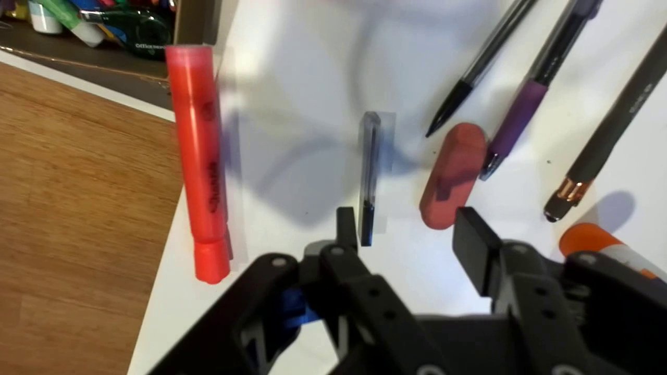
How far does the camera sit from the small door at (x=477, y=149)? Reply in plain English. I can't see the small door here.
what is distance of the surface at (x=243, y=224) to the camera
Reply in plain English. Measured from the camera, the surface at (x=243, y=224) is 8.5 in away.
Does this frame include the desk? yep
